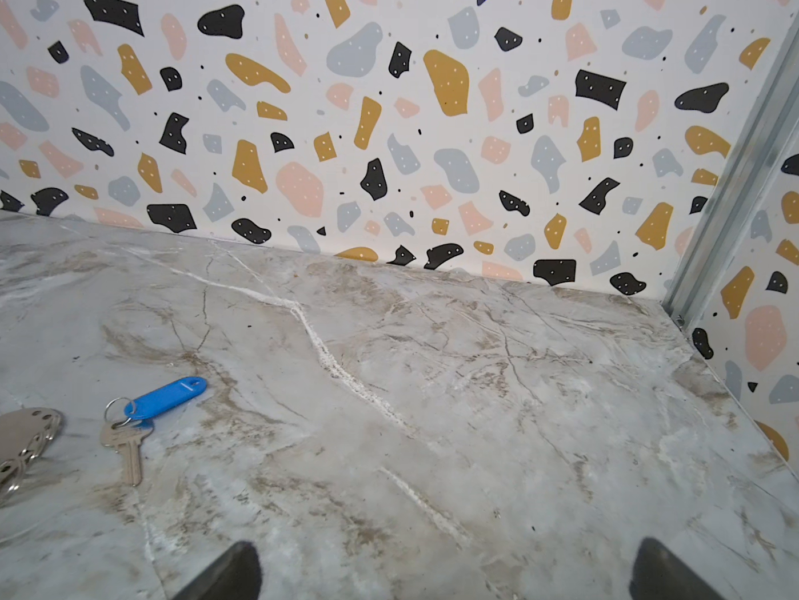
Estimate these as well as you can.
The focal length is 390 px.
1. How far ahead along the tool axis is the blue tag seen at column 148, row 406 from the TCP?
Approx. 0.144 metres.
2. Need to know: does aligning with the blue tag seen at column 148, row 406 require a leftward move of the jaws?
Yes.
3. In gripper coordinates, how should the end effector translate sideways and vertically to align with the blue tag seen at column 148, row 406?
Left 0.189 metres, down 0.060 metres.
